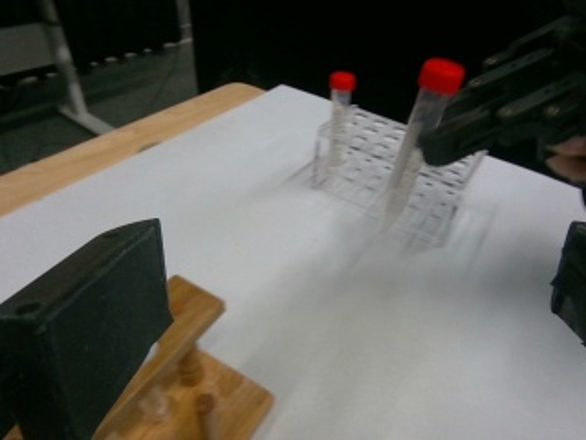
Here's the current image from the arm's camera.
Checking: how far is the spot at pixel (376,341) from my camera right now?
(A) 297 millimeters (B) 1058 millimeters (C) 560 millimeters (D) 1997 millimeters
(A) 297 millimeters
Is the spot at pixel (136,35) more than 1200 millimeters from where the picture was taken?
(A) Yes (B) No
(A) Yes
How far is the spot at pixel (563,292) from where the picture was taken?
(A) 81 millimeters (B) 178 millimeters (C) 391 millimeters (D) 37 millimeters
(A) 81 millimeters
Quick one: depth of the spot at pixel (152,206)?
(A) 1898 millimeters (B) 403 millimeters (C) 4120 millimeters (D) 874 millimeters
(B) 403 millimeters
